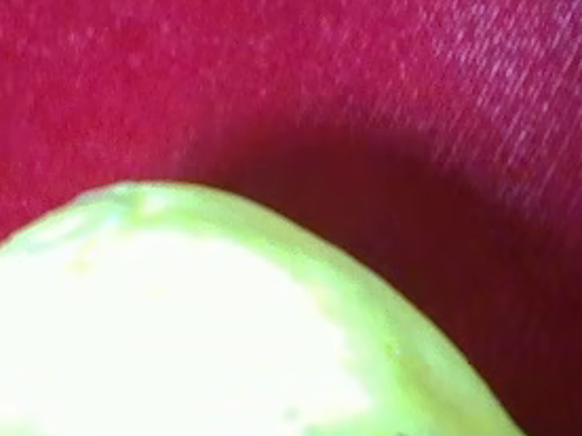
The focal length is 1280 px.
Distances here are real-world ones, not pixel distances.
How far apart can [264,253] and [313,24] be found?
0.061m

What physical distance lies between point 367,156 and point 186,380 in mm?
63

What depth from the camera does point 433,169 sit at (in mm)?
152

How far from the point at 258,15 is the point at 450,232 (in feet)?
0.115

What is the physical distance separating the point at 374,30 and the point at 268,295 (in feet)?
0.212

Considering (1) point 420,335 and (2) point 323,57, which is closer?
(1) point 420,335

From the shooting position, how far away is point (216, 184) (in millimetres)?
152

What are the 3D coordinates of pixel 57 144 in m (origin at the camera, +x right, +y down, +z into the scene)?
(-0.028, -0.009, 0.154)

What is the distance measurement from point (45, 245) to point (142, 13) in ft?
0.192

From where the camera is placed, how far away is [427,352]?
103 millimetres

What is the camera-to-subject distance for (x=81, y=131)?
15.4 cm

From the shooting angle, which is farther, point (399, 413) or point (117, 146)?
point (117, 146)

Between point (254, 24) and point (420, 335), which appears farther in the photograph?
point (254, 24)

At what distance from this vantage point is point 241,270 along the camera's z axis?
0.100 m

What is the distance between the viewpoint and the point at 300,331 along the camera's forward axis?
3.84 inches

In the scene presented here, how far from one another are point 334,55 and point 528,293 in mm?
36

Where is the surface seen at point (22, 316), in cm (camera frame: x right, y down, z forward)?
(-2.1, 0.8, 10.0)

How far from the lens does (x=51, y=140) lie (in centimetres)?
15.4

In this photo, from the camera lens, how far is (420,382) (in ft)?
0.324

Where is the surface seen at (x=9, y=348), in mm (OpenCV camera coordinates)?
(-22, 10, 99)

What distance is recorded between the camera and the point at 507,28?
0.509ft
